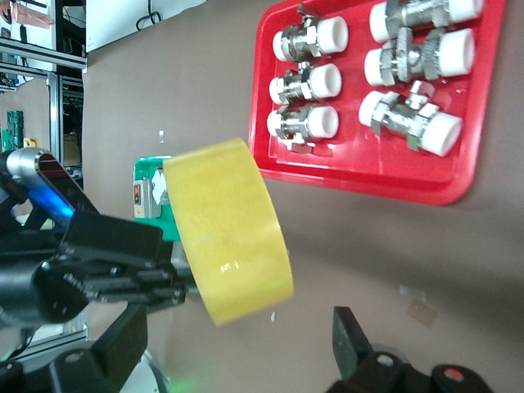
To center on the tray seen at (357, 161), the arm must translate right.
The fingertips would come level with the tray seen at (357, 161) after a forward move of twenty-six centimetres.
